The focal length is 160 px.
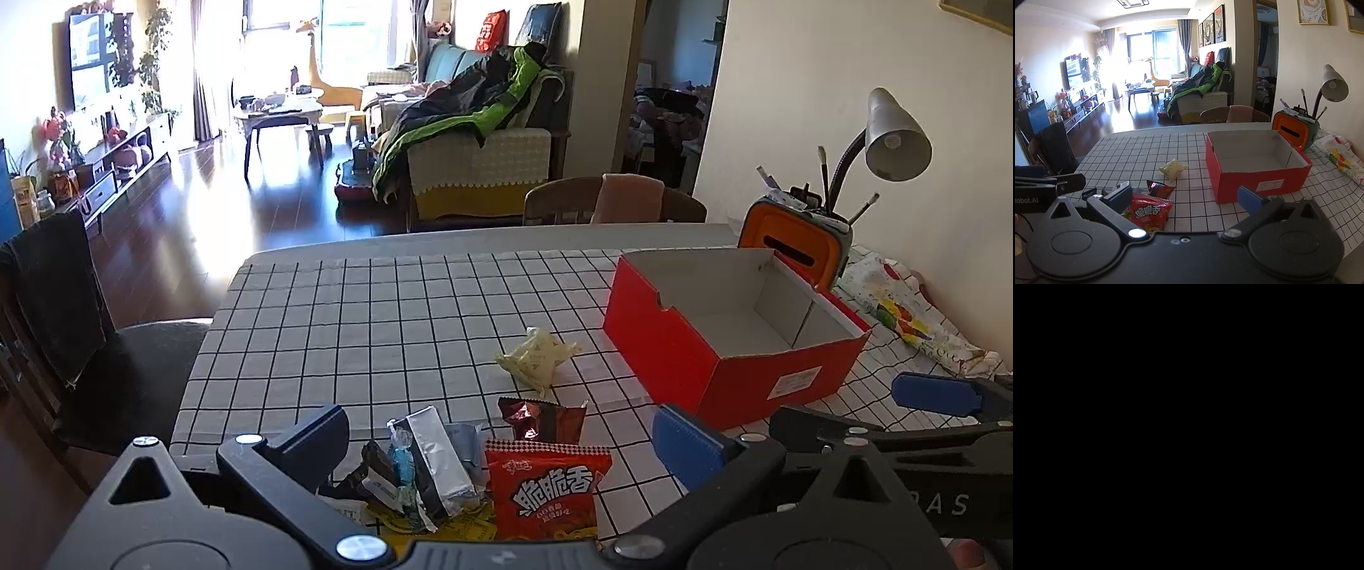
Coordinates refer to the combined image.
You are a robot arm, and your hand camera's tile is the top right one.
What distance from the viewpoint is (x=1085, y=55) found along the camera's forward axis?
3122mm

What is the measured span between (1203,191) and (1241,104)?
2.146 m

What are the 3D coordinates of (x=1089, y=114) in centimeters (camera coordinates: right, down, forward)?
(-227.5, -80.3, 329.6)

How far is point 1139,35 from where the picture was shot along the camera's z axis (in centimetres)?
387.8

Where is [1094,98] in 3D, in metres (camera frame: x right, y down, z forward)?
(-2.276, -1.224, 3.448)

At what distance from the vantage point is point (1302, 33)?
2.260 feet

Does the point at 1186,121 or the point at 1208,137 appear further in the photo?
the point at 1186,121

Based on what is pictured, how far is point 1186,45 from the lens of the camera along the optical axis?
403.5 centimetres

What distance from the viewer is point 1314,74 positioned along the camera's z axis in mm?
728

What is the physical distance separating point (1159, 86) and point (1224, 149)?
14.144ft

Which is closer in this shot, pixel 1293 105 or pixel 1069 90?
pixel 1293 105

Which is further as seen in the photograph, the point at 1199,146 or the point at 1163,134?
the point at 1163,134

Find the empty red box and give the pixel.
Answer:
[1254,174]

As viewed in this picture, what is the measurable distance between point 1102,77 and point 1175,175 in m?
4.569

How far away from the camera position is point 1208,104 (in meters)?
2.097

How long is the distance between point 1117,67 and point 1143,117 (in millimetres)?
2213

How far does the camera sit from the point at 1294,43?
0.811 m

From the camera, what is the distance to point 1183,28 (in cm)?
375.6
